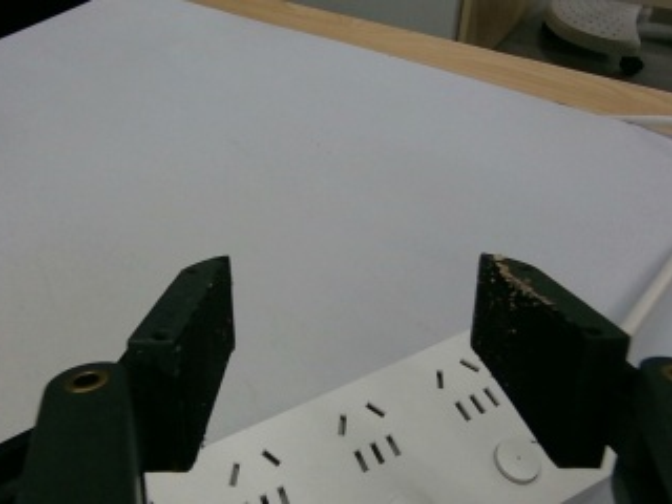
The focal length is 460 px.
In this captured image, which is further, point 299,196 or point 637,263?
point 299,196

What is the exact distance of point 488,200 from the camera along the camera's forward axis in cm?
27.7

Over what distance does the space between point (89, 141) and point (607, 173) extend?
1.191 feet

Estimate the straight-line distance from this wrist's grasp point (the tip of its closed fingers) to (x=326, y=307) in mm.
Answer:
122

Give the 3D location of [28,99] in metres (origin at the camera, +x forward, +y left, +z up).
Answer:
(0.389, 0.273, 0.135)

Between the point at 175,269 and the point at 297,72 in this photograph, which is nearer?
the point at 175,269

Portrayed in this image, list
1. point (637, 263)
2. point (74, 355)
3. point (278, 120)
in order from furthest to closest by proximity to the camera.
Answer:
point (278, 120)
point (637, 263)
point (74, 355)

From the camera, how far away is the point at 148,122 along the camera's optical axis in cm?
35.3

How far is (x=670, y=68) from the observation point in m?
1.36

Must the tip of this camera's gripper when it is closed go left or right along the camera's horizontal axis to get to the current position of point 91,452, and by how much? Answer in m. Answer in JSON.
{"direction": "left", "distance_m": 0.032}

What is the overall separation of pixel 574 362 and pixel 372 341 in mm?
150

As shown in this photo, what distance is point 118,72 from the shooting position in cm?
41.3

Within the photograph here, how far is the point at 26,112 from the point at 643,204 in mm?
464

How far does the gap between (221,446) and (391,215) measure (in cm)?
16.3

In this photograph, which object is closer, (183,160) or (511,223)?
(511,223)

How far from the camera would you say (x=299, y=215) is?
0.908 feet

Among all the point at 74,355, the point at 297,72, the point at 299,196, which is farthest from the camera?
the point at 297,72

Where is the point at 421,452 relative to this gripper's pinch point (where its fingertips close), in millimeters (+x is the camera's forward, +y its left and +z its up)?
(45, -26, -60)

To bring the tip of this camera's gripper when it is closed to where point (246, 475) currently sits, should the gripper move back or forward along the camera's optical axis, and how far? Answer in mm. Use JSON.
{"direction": "forward", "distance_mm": 41}

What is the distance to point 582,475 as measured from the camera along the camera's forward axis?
15.1cm

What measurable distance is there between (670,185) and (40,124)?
0.45 m

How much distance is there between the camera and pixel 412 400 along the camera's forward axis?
0.17m

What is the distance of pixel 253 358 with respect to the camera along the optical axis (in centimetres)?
21.5

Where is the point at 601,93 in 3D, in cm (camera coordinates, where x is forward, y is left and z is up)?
(36.6, -20.8, 12.4)

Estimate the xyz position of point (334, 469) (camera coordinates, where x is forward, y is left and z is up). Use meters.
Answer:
(0.154, 0.000, -0.074)

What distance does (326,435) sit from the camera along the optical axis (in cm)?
16.2

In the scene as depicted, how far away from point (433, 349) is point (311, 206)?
0.13 metres
